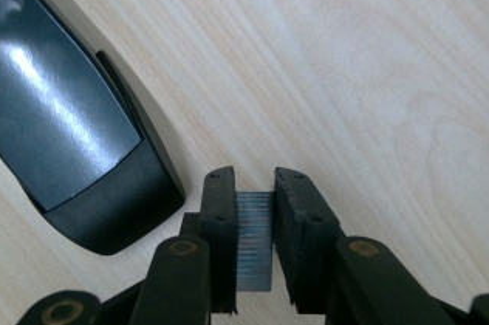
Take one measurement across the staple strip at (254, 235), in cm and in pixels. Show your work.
Physical size ≈ 2.9 cm
Edge pixels: (254, 192), (254, 291)
Size in pixels = 291 - 192 = 99 px
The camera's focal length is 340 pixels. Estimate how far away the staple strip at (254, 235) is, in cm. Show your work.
Depth = focal length * physical size / size in pixels = 340 * 2.9 / 99 = 10.0 cm
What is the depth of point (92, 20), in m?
0.126
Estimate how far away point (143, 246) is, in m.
0.134
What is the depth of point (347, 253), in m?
0.068
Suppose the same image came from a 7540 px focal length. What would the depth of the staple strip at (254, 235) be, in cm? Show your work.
Depth = focal length * physical size / size in pixels = 7540 * 2.9 / 99 = 220.9 cm
